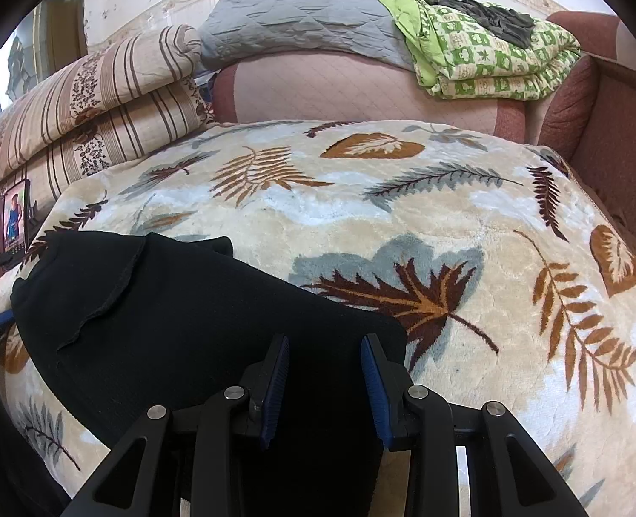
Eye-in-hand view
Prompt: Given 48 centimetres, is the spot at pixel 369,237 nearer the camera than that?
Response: yes

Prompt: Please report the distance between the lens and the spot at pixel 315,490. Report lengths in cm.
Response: Depth: 7.7 centimetres.

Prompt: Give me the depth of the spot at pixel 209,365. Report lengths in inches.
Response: The spot at pixel 209,365 sits about 4.2 inches away.

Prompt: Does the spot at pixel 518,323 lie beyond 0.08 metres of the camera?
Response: yes

